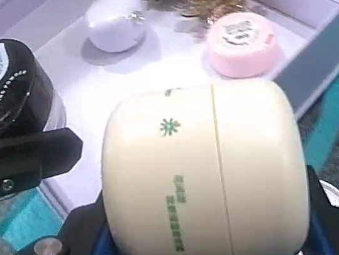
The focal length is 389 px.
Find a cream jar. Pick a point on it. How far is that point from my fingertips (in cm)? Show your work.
Where the fingertips would meet: at (215, 178), depth: about 12.9 cm
Cream jar: at (206, 177), depth: about 8.0 cm
Ahead = object depth - fingertip depth = 8.0 - 12.9 = -4.9 cm
Right of the fingertips: about -0.2 cm
Down from the fingertips: about -1.4 cm
Distance = sqrt(ahead^2 + right^2 + down^2) = sqrt((-4.9)^2 + (-0.2)^2 + (-1.4)^2) = 5.1 cm
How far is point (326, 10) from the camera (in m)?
0.268
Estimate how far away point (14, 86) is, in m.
0.127
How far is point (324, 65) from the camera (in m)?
0.241
